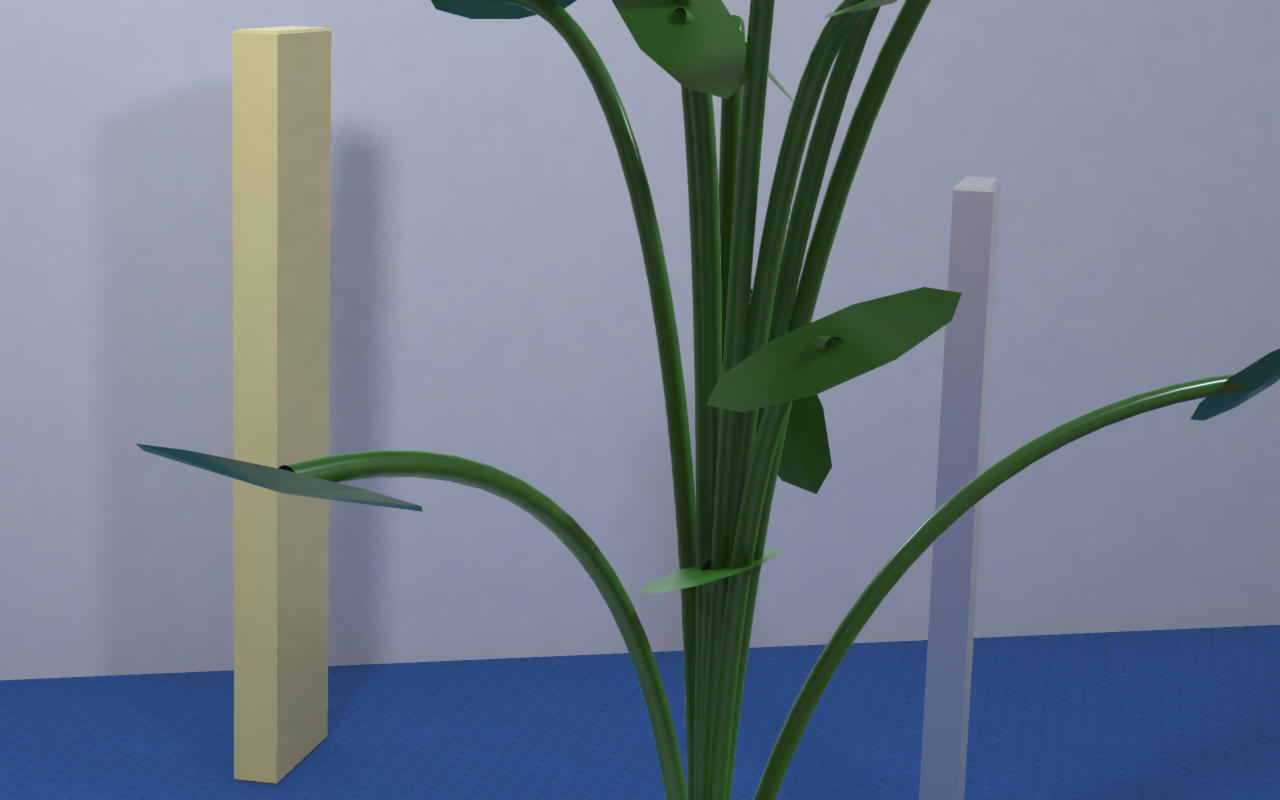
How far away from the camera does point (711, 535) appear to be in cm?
41.8

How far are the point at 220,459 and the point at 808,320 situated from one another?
13.8 cm

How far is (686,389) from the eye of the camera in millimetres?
3537

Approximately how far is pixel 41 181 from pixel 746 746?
126.4cm

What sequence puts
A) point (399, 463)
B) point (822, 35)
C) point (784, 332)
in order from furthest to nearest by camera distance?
point (784, 332) > point (822, 35) > point (399, 463)

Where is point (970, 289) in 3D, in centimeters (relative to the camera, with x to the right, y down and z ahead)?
(35.6, -11.9, 248.9)

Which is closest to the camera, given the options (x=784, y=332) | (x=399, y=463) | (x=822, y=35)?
(x=399, y=463)

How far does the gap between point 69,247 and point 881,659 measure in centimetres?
137.7

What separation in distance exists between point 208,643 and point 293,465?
3.19m

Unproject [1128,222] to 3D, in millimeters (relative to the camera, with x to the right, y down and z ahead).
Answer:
(774, -281, 3661)

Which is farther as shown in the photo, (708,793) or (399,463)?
(708,793)

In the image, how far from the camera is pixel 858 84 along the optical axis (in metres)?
3.51

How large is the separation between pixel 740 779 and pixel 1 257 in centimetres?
126.5

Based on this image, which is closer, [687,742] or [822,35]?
[822,35]

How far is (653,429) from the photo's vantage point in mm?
3537

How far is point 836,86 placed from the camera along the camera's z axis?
1.299ft

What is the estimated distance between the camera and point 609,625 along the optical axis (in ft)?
11.75

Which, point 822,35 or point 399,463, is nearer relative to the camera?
point 399,463

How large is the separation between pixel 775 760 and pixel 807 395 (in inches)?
3.74

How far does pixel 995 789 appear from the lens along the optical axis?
3048mm

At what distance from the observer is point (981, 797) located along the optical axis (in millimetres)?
3017

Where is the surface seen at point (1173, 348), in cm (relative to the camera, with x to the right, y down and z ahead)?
(85.9, -8.3, 372.2)

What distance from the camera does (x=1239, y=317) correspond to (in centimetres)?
373.9
